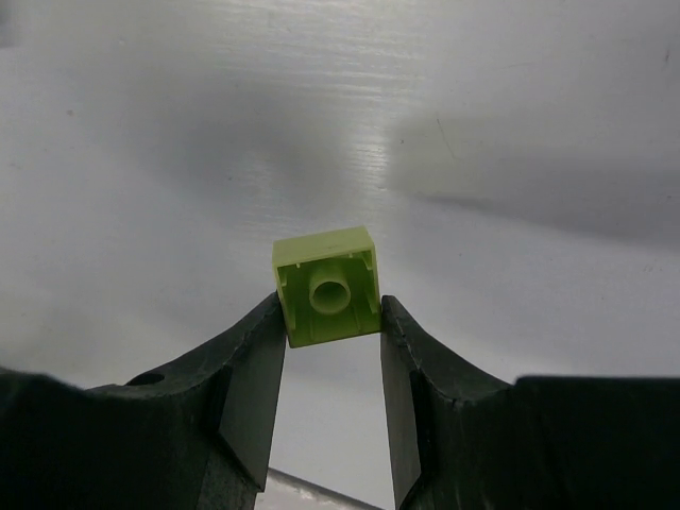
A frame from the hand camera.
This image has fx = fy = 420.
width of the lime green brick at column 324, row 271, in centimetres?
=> Around 3.1 centimetres across.
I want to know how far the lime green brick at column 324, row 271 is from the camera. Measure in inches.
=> 5.2 inches or so.
